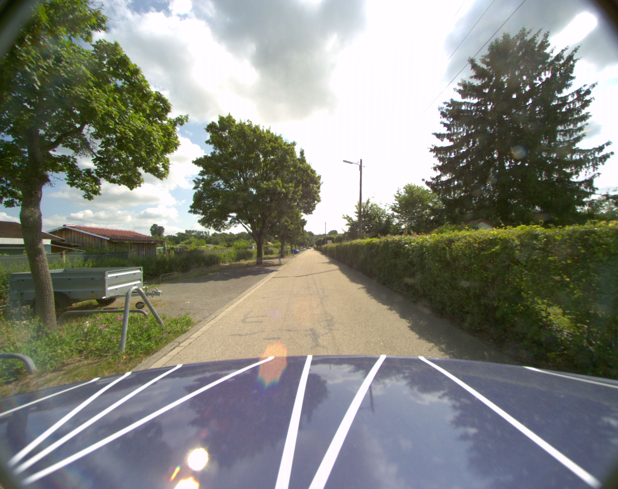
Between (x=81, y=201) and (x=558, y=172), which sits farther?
(x=558, y=172)

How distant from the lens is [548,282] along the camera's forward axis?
240cm

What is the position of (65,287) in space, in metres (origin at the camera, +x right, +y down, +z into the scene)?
(-5.50, 0.92, 4.88)

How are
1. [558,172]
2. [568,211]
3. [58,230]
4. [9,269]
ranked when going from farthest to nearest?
[558,172], [568,211], [58,230], [9,269]

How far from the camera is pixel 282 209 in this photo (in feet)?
46.1

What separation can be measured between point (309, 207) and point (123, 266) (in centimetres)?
1416

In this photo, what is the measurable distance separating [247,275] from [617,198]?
74.0 ft

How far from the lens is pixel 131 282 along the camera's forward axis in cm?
572

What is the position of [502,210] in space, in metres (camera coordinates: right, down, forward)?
(13.65, -2.57, 15.43)

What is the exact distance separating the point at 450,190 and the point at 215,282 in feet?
63.2

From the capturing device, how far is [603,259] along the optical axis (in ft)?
6.66

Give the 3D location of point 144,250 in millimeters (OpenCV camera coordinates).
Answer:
(-11721, 253, 15390)

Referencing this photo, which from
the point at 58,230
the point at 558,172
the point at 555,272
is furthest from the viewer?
the point at 558,172

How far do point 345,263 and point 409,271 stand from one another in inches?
431

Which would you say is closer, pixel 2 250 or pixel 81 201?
pixel 81 201

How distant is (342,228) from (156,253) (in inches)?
630

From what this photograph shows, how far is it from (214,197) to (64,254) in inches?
304

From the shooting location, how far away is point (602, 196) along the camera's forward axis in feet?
44.6

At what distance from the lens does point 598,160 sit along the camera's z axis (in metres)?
12.9

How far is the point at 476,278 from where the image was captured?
344cm

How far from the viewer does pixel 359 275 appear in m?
11.1

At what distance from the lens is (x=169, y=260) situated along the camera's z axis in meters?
14.0

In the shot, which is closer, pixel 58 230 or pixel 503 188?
pixel 58 230
